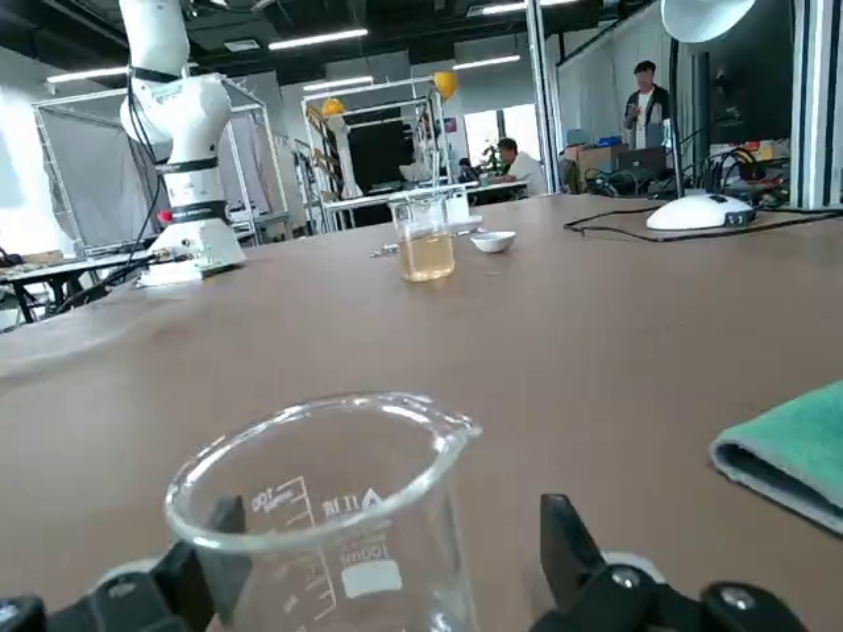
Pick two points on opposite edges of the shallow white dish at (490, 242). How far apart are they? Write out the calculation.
True span ≈ 5.6 cm
Edge pixels: (473, 242), (511, 242)
Span in the image = 511 − 473 = 38 px
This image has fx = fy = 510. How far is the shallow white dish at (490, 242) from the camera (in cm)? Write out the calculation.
Depth = focal length × true span ÷ span in the image = 510 × 5.6 ÷ 38 = 75.2 cm
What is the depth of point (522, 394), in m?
0.28
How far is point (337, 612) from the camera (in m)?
0.11
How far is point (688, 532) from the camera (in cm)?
16.4
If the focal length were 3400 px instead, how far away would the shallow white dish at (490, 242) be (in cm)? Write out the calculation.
Depth = focal length × true span ÷ span in the image = 3400 × 5.6 ÷ 38 = 501.1 cm
